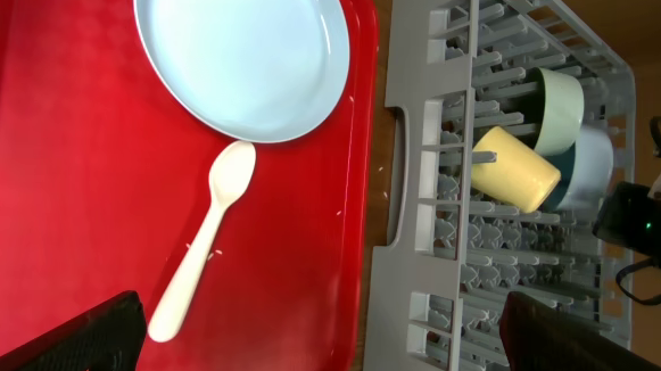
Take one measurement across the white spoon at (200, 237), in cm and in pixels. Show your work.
Physical size ≈ 15.8 cm
Endpoints: (152, 339), (245, 143)
Size in the image = √((245 − 152)² + (339 − 143)²) = 217 px
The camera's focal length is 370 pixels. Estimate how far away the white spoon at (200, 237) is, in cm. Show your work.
Distance = focal length × physical size / size in the image = 370 × 15.8 / 217 = 26.9 cm
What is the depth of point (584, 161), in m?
0.448
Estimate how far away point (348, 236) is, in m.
0.368
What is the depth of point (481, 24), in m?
0.417
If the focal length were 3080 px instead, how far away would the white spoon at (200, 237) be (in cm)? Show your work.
Distance = focal length × physical size / size in the image = 3080 × 15.8 / 217 = 224.3 cm
